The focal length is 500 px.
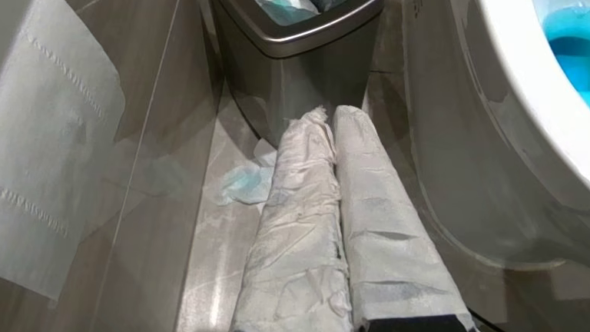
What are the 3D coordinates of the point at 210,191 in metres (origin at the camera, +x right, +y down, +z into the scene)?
(-0.134, 0.041, 0.817)

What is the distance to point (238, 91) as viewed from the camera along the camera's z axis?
82.2 centimetres

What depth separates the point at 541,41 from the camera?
0.41m

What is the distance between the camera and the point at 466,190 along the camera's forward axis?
71.3cm

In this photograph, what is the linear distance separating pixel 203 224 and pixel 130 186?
11.75 inches

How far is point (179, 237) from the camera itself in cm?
70.3

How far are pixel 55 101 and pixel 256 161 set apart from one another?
0.64 metres

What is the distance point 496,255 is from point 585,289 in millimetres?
150

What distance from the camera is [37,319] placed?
0.36 meters

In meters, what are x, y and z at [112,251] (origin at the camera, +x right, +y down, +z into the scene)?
(-0.172, 0.081, 0.476)

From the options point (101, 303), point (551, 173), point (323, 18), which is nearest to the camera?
point (551, 173)

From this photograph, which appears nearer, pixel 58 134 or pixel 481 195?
pixel 58 134

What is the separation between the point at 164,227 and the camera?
63.5 cm

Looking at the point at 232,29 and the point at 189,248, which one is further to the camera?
the point at 189,248

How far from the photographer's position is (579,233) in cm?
41.2

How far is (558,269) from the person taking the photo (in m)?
0.80

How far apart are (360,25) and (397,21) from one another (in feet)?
1.45

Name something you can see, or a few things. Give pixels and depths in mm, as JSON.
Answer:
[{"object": "bin", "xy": [293, 8], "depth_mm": 663}]
